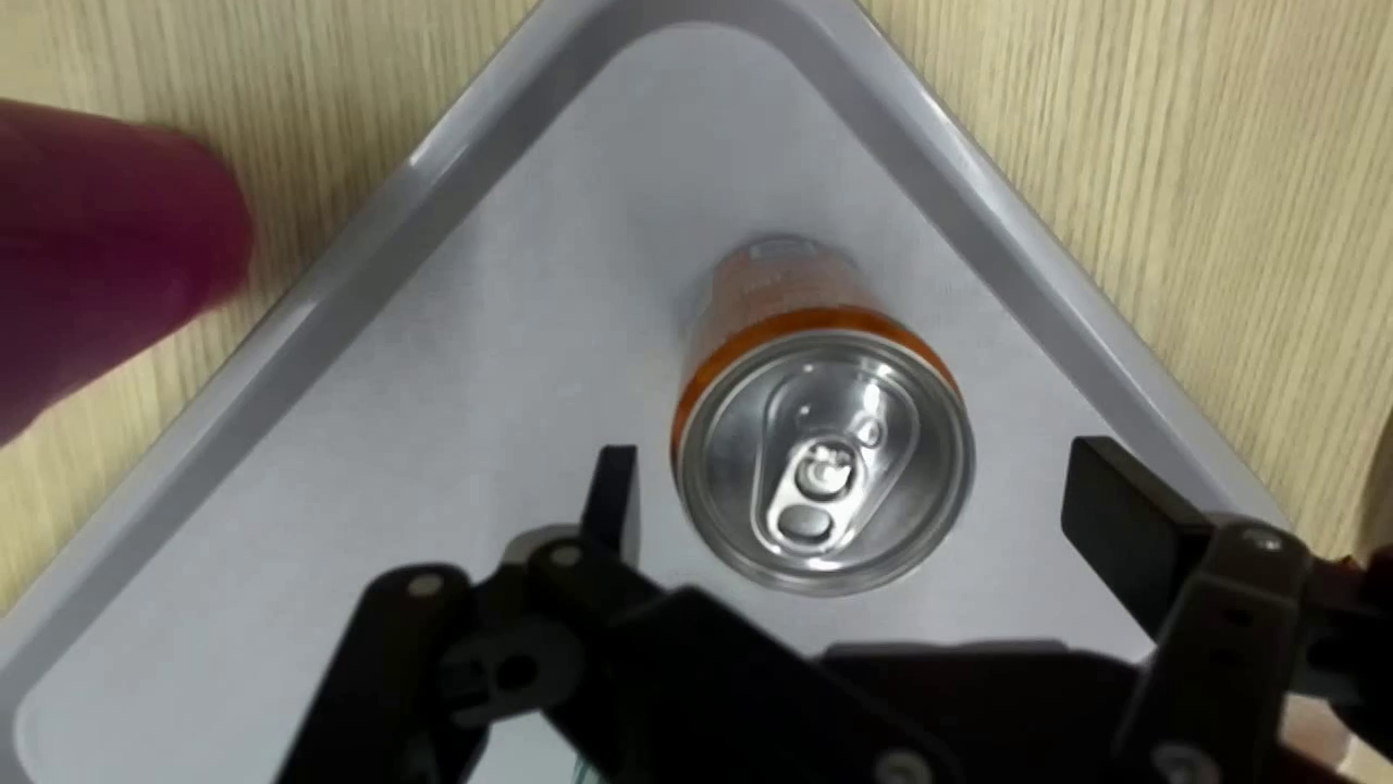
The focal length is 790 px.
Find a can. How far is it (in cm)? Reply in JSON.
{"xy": [820, 420], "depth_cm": 14.0}
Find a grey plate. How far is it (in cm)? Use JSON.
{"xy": [669, 129], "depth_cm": 22.5}
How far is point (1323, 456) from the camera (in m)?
0.258
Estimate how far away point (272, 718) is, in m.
0.289
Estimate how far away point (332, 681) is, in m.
0.088
